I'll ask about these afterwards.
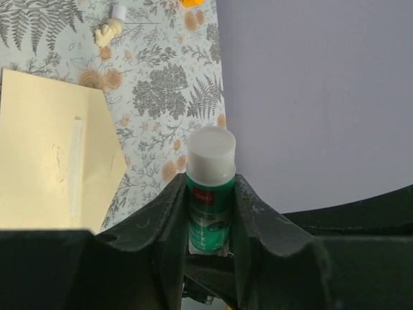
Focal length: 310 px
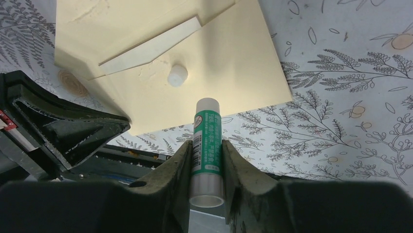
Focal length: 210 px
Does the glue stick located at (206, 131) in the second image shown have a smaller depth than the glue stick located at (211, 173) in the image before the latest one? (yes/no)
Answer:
No.
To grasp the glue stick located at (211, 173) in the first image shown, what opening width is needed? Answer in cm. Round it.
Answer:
About 2 centimetres.
